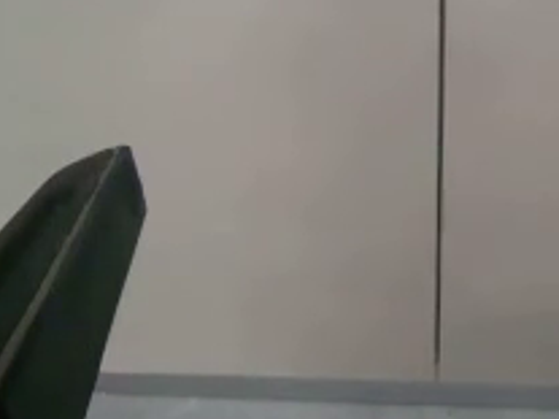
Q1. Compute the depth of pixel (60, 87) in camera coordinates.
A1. 0.545m

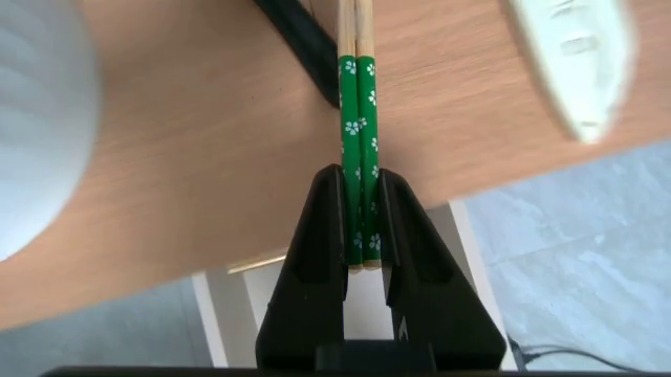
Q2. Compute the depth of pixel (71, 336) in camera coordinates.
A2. 0.931m

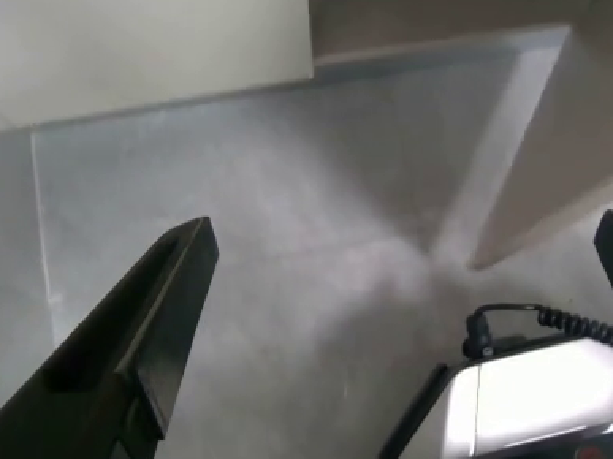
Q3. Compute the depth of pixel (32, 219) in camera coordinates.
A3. 0.766m

